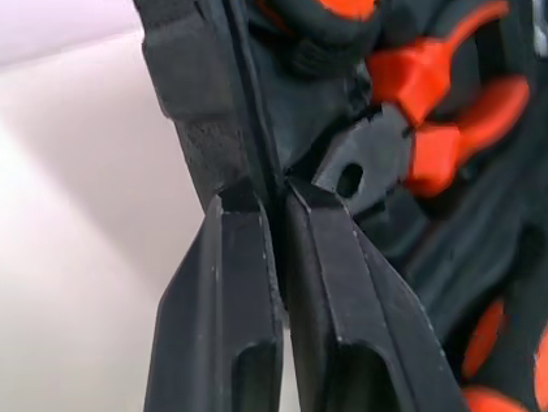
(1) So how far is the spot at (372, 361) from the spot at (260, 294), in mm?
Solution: 15 mm.
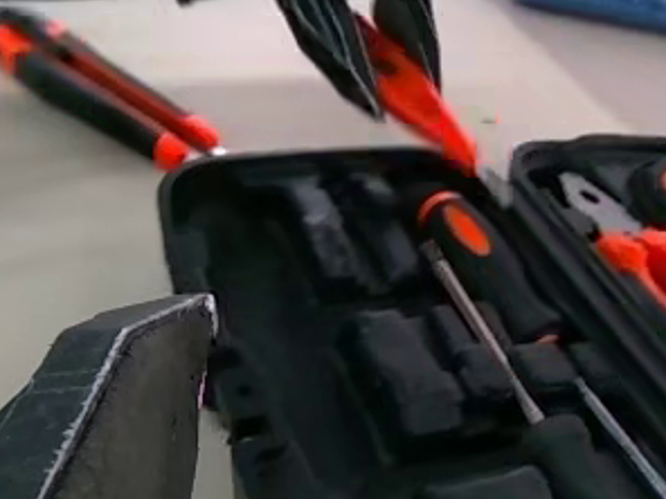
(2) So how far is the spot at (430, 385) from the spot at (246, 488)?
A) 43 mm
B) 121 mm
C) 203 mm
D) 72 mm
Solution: D
